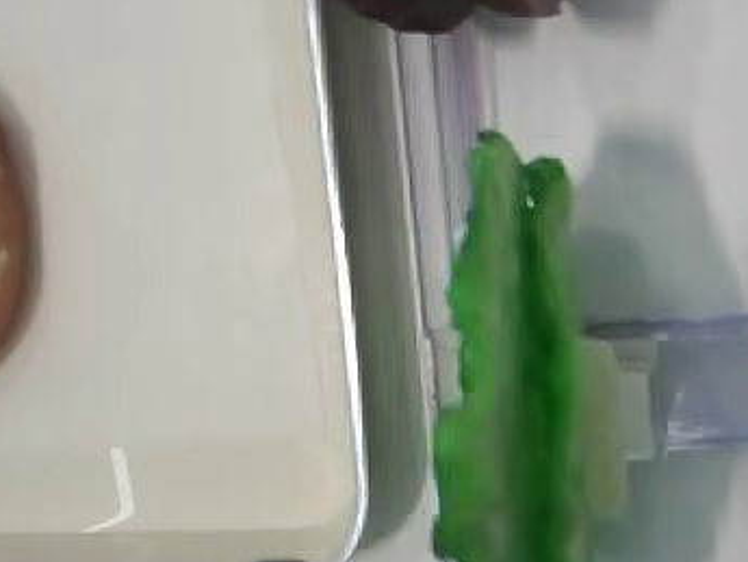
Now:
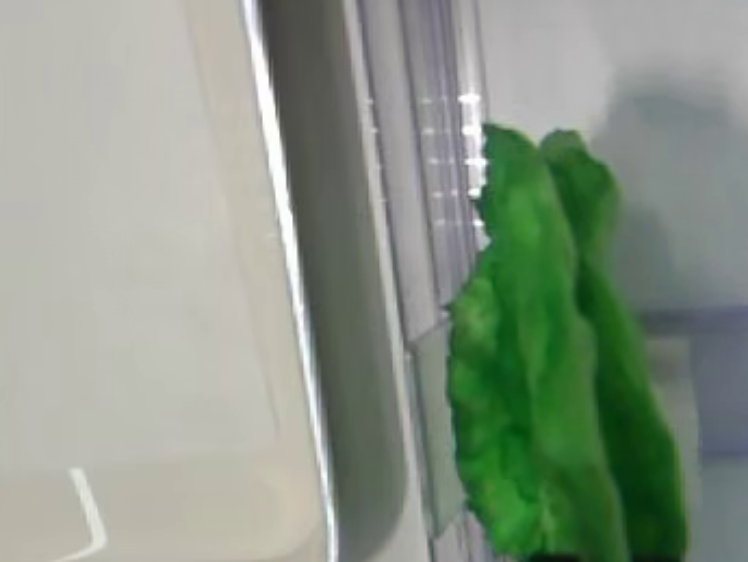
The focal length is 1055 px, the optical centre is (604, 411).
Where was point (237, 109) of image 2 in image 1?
[305, 152]
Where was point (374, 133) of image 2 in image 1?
[409, 172]
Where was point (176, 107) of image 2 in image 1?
[259, 150]
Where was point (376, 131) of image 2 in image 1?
[410, 171]
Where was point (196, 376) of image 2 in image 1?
[257, 366]
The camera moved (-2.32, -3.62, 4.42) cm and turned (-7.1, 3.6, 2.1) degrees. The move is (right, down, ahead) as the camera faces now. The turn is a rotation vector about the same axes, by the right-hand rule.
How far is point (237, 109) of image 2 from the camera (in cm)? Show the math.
In image 1: (305, 152)
Lens distortion: small
With the camera's turn undone = (305, 152) rotated by (7.1, -3.6, -2.1) degrees = (206, 14)
Shift in y = 14 - 109 = -95 px
Pixels from centre = 14 - 411 = -397 px
Depth = (focal length · move down - pixels from centre · move ahead) / shift = (1055 · (-3.62) - (-397) · 4.42) / (-95) = (-3819.1 - (-1754.74)) / (-95) = -2064.36 / (-95) = 21.7 cm
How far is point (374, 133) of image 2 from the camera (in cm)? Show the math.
In image 1: (409, 172)
Lens distortion: small
With the camera's turn undone = (409, 172) rotated by (7.1, -3.6, -2.1) degrees = (319, 34)
Shift in y = 34 - 133 = -99 px
Pixels from centre = 34 - 411 = -377 px
Depth = (focal length · move down - pixels from centre · move ahead) / shift = (1055 · (-3.62) - (-377) · 4.42) / (-99) = (-3819.1 - (-1666.34)) / (-99) = -2152.76 / (-99) = 21.7 cm
